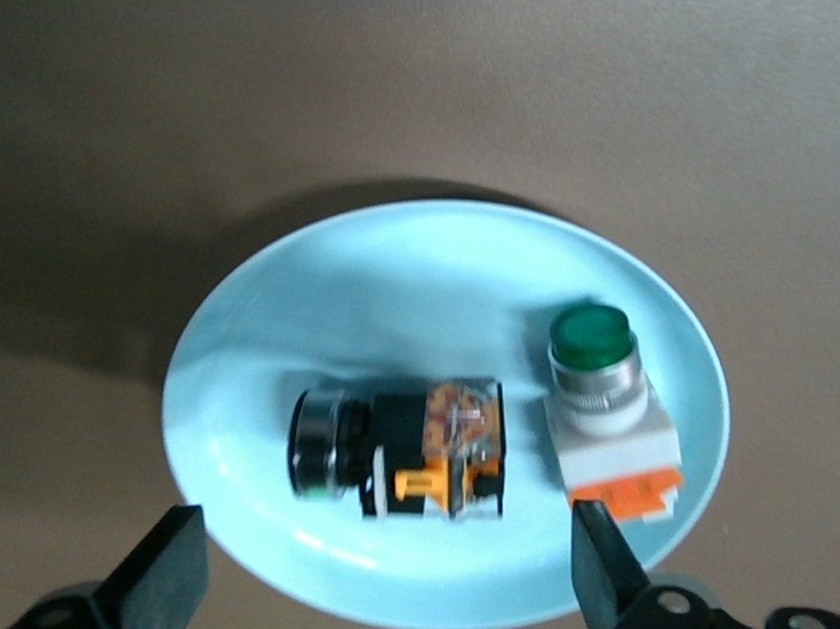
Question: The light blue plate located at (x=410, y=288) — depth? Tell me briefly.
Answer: 19.6cm from the camera.

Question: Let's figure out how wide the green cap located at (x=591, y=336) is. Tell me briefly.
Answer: Approximately 2.3cm.

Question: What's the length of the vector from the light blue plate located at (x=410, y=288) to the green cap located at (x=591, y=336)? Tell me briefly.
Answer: That's roughly 5.7cm.

